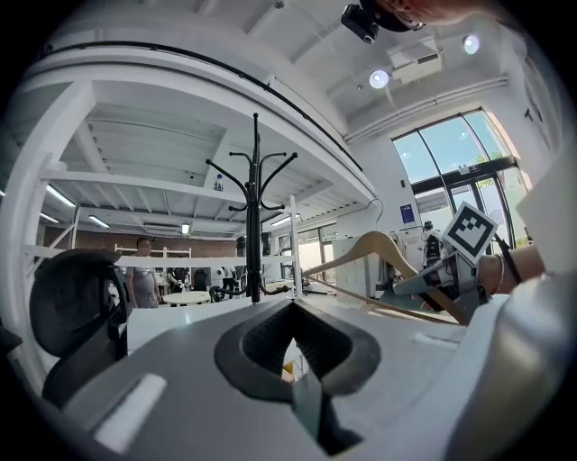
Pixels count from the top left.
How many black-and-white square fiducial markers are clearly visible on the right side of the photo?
Just one
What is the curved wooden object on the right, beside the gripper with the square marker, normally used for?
Hanging up clothes
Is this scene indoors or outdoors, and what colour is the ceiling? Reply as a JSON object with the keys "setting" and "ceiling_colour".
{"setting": "indoors", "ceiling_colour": "white"}
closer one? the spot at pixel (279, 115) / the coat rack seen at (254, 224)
Closer: the coat rack seen at (254, 224)
